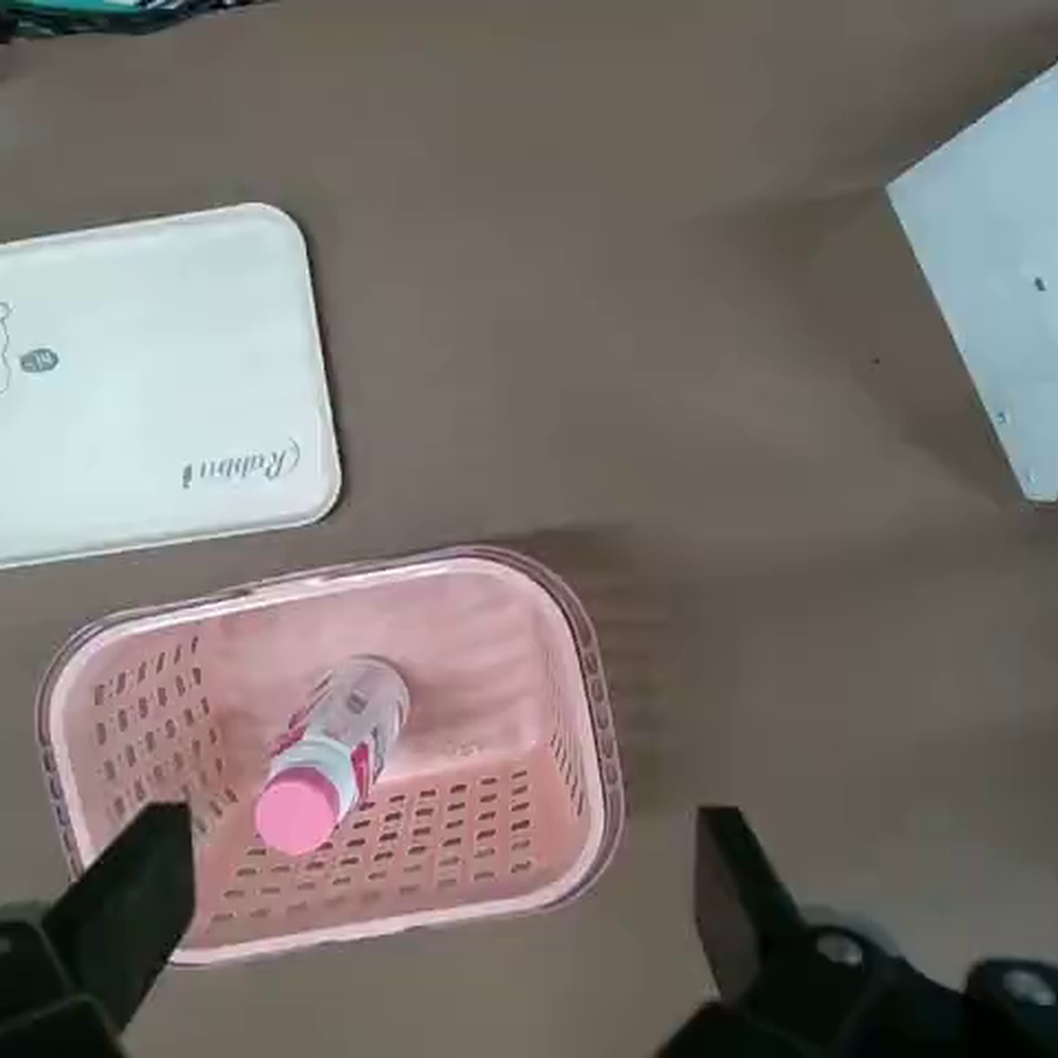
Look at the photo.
Which side is the bottle on compared to the pink basket at (494, 816) in the image, right or left?
Left.
Is the pink basket at (494, 816) narrow enough for the fingers, given they open to 28 centimetres? True or false?
True.
